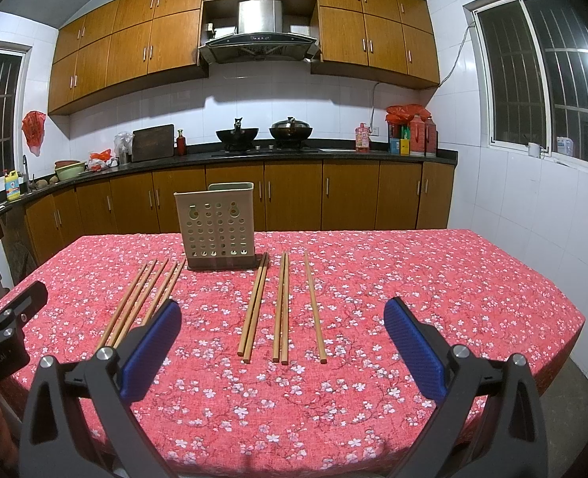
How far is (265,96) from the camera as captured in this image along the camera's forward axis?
1.82 metres

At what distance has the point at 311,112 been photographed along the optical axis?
6.314 feet

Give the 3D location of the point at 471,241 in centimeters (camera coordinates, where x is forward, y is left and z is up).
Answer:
(55.6, -50.0, -1.1)

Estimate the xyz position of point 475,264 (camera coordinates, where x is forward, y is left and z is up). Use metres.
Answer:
(0.438, -0.412, -0.060)

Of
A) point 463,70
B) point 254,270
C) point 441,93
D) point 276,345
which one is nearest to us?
point 276,345

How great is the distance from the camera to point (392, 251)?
508mm

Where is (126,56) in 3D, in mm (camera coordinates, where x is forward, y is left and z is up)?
(1166, 1307, 1442)

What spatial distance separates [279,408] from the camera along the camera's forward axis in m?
0.19

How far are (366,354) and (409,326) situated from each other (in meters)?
0.20

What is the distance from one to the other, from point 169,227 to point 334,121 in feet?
5.35

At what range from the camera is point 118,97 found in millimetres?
1578

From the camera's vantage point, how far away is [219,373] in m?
0.22

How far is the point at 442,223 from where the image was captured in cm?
185.7

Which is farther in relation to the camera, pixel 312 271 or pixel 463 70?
pixel 463 70

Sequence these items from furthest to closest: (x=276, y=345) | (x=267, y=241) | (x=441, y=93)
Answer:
(x=441, y=93)
(x=267, y=241)
(x=276, y=345)

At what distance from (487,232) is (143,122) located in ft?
9.84

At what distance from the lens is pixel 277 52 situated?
151.4 centimetres

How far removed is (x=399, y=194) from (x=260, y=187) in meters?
1.02

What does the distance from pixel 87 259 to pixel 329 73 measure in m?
2.15

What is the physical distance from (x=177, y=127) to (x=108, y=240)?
1692mm

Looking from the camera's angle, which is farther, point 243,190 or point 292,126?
point 292,126

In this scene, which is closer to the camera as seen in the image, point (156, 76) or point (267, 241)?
point (267, 241)

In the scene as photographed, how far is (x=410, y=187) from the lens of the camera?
169.0cm
